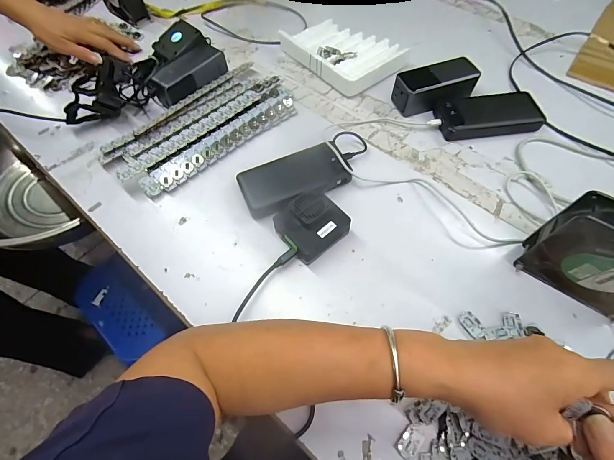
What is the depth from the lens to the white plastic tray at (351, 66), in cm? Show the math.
Edges: (278, 31), (397, 71)
True span across the line of sight ≈ 24.0 cm
Span in pixels = √((397 - 278)² + (71 - 31)²) = 126 px
Focal length ≈ 310 px
Distance from the camera = focal length × true span / span in pixels = 310 × 24.0 / 126 = 59.0 cm
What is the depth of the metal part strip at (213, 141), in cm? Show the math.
Edges: (144, 192), (292, 95)
True span across the line of sight ≈ 28.3 cm
Span in pixels = √((292 - 144)² + (192 - 95)²) = 177 px
Distance from the camera = focal length × true span / span in pixels = 310 × 28.3 / 177 = 49.6 cm
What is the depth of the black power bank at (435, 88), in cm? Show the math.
Edges: (390, 97), (481, 74)
True span across the line of sight ≈ 15.6 cm
Span in pixels = √((481 - 390)² + (97 - 74)²) = 94 px
Distance from the camera = focal length × true span / span in pixels = 310 × 15.6 / 94 = 51.4 cm
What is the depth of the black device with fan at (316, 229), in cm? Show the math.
Edges: (286, 243), (334, 203)
True span across the line of sight ≈ 8.1 cm
Span in pixels = √((334 - 286)² + (243 - 203)²) = 62 px
Distance from the camera = focal length × true span / span in pixels = 310 × 8.1 / 62 = 40.5 cm
